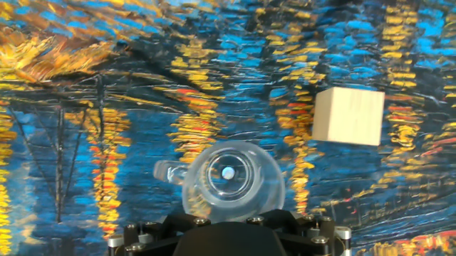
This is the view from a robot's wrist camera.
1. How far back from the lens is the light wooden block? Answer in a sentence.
The light wooden block is at a depth of 36.5 cm.
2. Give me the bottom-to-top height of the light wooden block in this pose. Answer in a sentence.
In this pose, the height of the light wooden block is 5.7 cm.
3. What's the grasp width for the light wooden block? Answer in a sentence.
The estimated width of the light wooden block is 7.8 cm.
